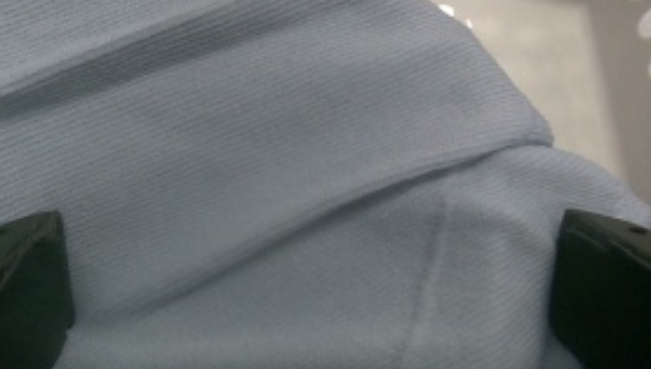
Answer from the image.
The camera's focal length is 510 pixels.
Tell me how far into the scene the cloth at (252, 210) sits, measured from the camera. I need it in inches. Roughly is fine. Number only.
3

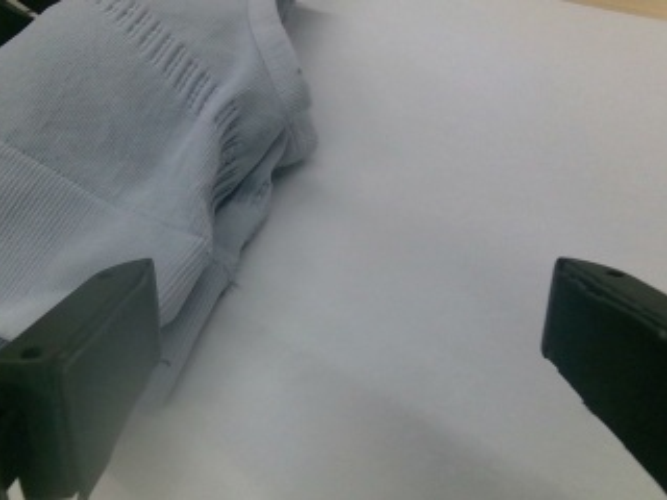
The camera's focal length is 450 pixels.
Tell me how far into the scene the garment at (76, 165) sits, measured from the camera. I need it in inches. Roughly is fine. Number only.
6

